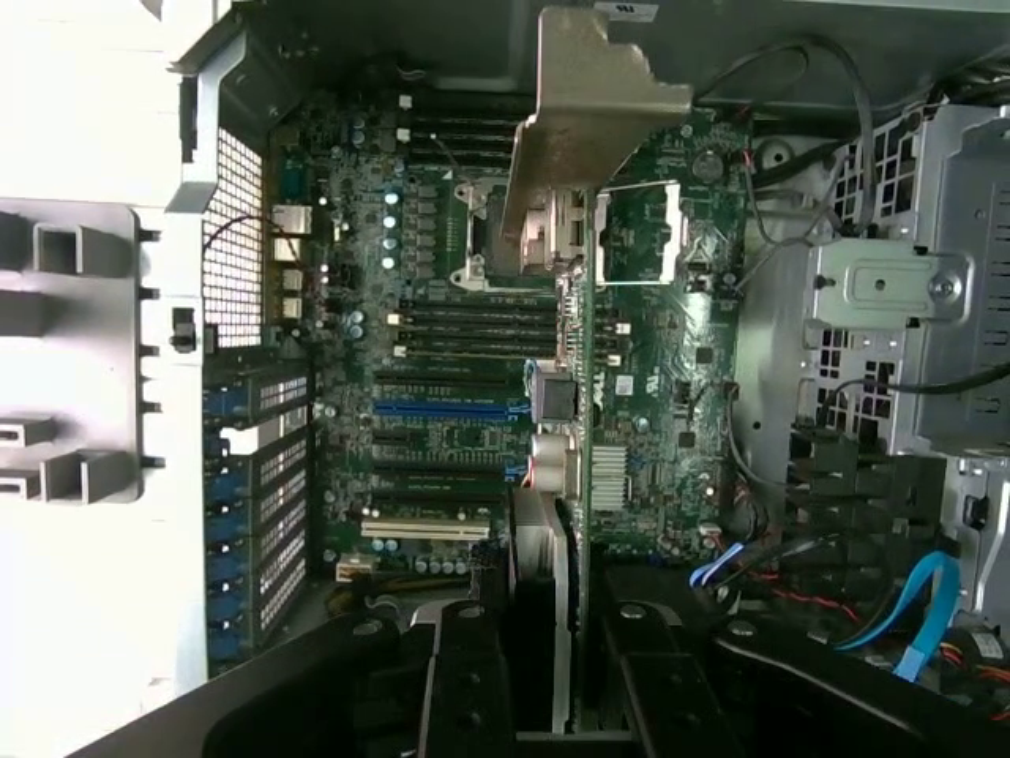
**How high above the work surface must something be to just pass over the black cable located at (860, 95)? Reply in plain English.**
Its top is 108 mm up.

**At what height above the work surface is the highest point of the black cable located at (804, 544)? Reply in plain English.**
Its top is 118 mm up.

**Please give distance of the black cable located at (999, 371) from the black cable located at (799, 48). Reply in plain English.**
roughly 207 mm

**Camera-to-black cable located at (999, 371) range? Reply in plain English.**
That's 338 mm.

